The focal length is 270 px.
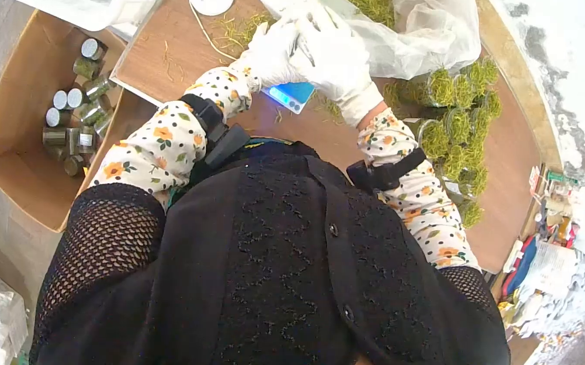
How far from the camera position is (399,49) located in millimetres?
437

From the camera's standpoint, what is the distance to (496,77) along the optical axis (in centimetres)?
55.2

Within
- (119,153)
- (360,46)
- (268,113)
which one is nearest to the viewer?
(119,153)

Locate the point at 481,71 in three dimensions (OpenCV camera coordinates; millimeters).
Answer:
(498, -272, 520)

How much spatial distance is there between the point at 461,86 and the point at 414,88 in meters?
0.127

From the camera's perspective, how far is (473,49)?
1.507 feet

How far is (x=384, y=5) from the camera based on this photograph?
1.683 feet

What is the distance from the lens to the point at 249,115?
505 millimetres

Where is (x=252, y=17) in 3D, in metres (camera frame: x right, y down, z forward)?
(-0.079, -0.324, 0.449)

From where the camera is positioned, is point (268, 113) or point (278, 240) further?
point (268, 113)

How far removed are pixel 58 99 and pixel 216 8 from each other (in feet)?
3.289

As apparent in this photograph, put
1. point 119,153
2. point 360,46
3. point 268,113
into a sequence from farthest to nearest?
point 268,113
point 360,46
point 119,153

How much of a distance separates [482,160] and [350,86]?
460 mm

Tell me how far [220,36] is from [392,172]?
0.390 meters

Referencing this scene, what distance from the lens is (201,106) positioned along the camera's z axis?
1.001ft

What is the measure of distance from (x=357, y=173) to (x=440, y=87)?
28.7 centimetres

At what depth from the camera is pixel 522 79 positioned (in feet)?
2.285

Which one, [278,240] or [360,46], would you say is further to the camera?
[360,46]

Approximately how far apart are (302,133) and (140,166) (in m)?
0.357

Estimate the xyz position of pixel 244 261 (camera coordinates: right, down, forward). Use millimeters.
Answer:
(-29, 49, 158)

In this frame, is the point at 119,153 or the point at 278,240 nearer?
the point at 278,240

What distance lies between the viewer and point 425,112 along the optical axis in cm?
61.0

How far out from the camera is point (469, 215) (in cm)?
60.3
